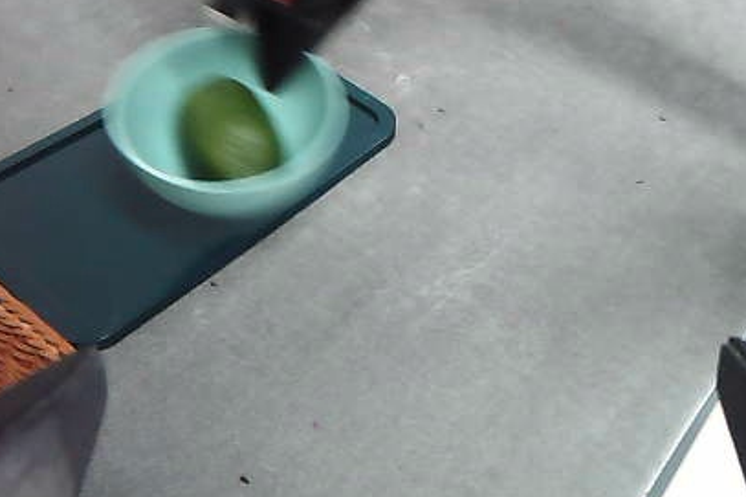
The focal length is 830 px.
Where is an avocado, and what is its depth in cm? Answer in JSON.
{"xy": [231, 131], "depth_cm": 51.9}
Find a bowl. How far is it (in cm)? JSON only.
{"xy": [296, 153], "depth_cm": 53.4}
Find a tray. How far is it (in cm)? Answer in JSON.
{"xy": [92, 241], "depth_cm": 50.9}
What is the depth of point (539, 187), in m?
0.567
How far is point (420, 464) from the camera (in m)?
0.423
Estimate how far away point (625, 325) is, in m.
0.490
